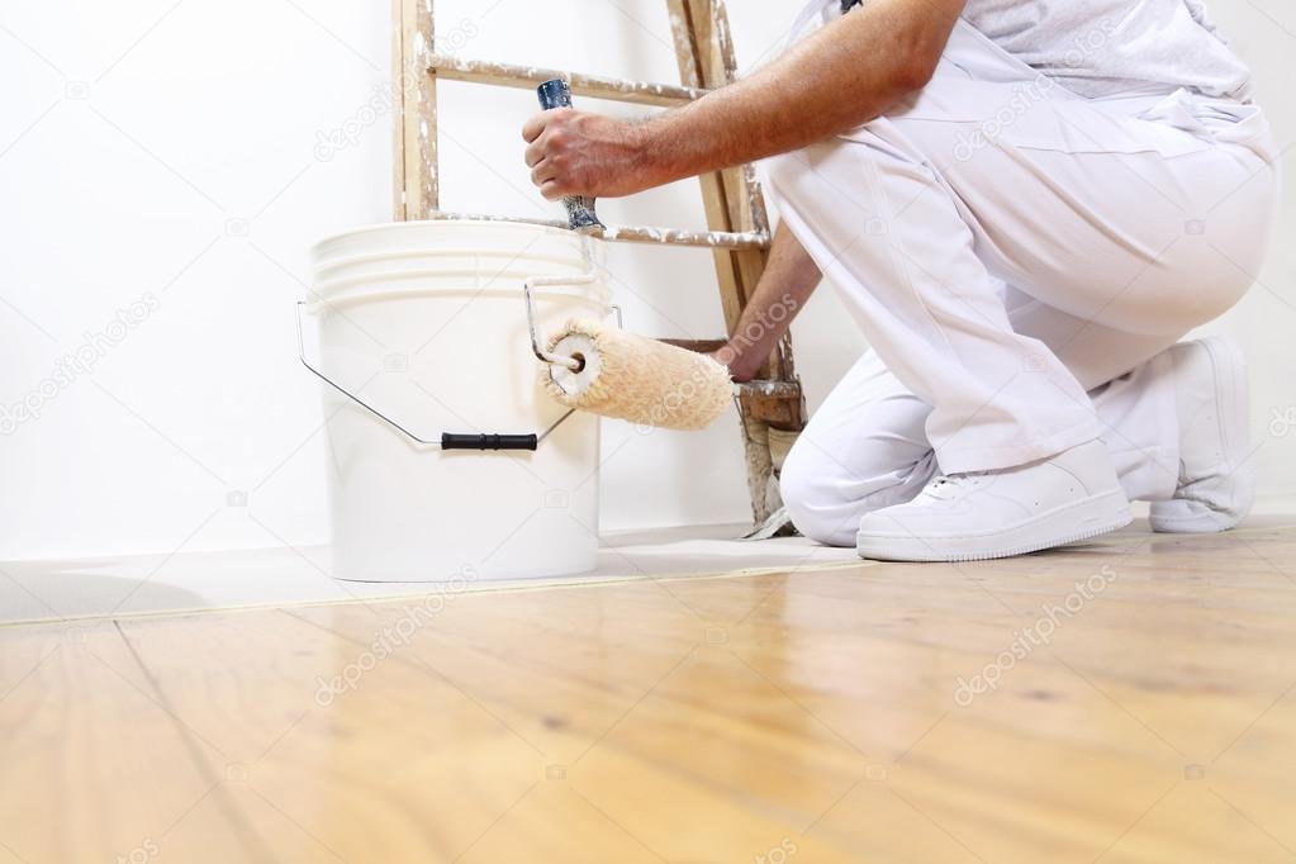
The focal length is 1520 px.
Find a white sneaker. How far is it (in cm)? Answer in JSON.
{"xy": [1001, 511], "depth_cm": 153.7}
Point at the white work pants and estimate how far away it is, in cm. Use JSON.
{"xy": [1017, 278], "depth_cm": 163.9}
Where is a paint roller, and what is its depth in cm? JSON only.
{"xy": [622, 354], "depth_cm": 153.4}
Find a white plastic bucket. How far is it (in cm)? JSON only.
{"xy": [451, 381], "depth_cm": 155.5}
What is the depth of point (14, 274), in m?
2.02
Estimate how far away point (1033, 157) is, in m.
1.54
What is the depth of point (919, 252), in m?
1.55
